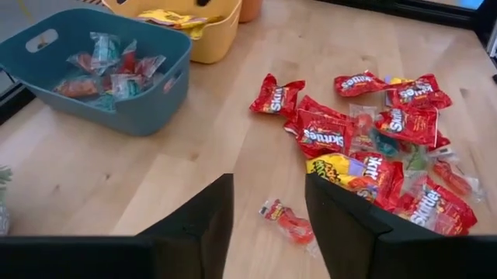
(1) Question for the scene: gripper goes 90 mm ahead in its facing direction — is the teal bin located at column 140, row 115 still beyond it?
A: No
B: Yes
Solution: B
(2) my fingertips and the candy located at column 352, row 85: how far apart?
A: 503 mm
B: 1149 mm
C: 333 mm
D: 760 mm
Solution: C
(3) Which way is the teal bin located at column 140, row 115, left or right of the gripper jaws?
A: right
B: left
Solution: B
